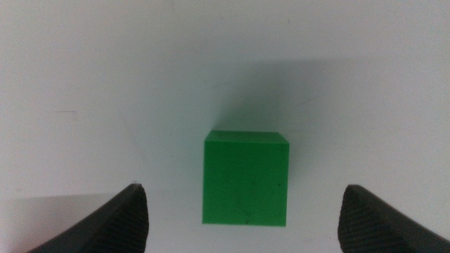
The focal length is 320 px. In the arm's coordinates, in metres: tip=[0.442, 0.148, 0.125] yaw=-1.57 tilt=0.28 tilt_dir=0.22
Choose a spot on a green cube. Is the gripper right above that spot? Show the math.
Green cube: at (246, 154)
Where the gripper would land: (244, 172)
Offset right in the picture ≈ 0.002 m
Offset up in the picture ≈ 0.010 m
Picture right, in the arm's axes = (cos(yaw), sin(yaw)) = (cos(-1.57), sin(-1.57)) = (0.001, -1.000)
Picture up, in the arm's axes = (-sin(yaw), cos(yaw)) = (1.000, 0.001)
Move = offset right · picture right + offset up · picture up = 0.002 · (0.001, -1.000) + 0.010 · (1.000, 0.001) = (0.010, -0.002) m
New position = tip + move = (0.442, 0.148) + (0.010, -0.002) = (0.452, 0.146) m
Length of the move = √(0.010² + (-0.002)²) = 0.010 m
Lined up (within 0.02 m)? 0.010 < 0.02, so yes
